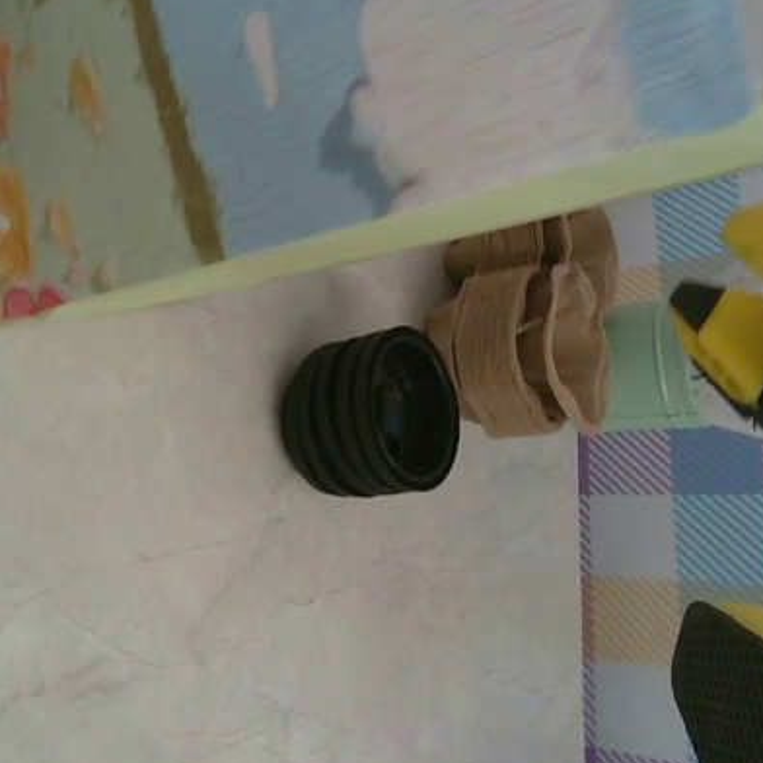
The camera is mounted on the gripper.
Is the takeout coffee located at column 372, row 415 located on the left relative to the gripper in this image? No.
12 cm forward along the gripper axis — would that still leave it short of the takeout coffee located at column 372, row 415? Yes.
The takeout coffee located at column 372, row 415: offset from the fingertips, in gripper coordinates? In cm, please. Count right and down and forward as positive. (3.7, 12.5, 26.8)
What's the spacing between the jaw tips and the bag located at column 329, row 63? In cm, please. 12.1
